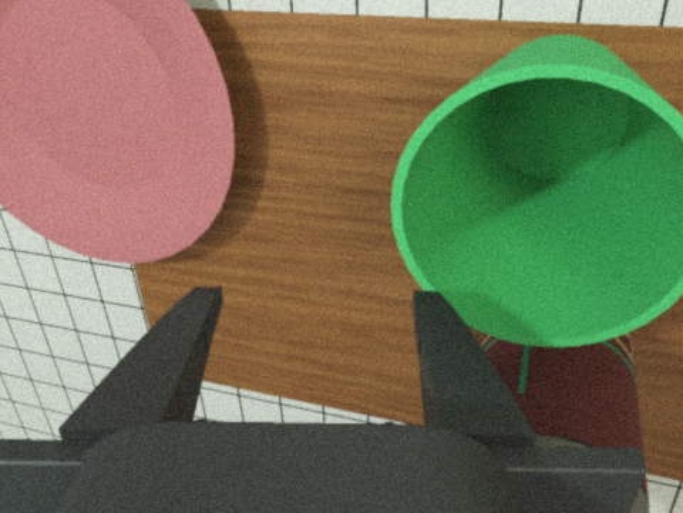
distance from camera to the plate near (83, 116)? Answer in cm.
The plate near (83, 116) lies at roughly 30.6 cm from the camera.
Depth estimate for pixel (205, 43), please. Answer in cm.
From the lens, pixel (205, 43) is about 24.9 cm away.
Estimate depth: the cup near (555, 198). Answer in cm.
Relative to the camera, the cup near (555, 198) sits at a depth of 23.5 cm.
So which is further, pixel (30, 327) or pixel (4, 433)?
Comparing pixel (4, 433) and pixel (30, 327), the more distant object is pixel (4, 433).
How far from the camera would you say pixel (575, 9) is? Answer in cm.
Seen from the camera, pixel (575, 9) lies at a depth of 21.8 cm.
camera to pixel (460, 40) distance pls
Answer in cm.
In camera coordinates, pixel (460, 40) has a depth of 23.5 cm.
Can you estimate how far the plate near (83, 116) is from the cup near (555, 198)? Answer in cm.
Measured in 3D, the distance from the cup near (555, 198) to the plate near (83, 116) is 22.3 cm.
Estimate the camera's range to pixel (158, 248). Answer in cm.
Along the camera's viewing axis, pixel (158, 248) is 31.6 cm out.
